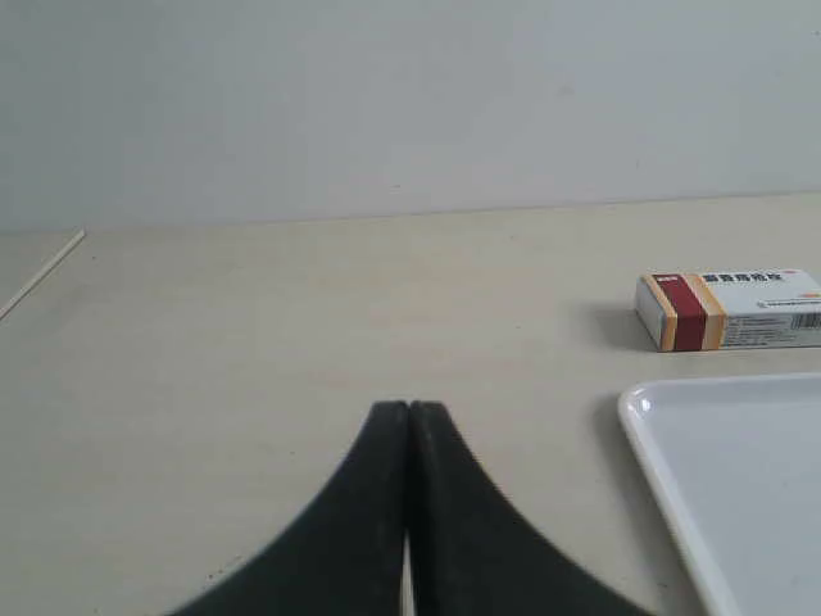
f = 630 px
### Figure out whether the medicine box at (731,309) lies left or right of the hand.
Right

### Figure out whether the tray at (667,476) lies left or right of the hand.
Right

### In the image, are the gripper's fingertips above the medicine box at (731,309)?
No

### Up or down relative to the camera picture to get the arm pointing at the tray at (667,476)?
Down

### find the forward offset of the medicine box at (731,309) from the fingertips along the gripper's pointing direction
About 11.9 inches

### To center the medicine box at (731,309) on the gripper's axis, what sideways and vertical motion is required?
8.7 inches right; 4.0 inches down

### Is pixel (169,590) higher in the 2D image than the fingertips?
No

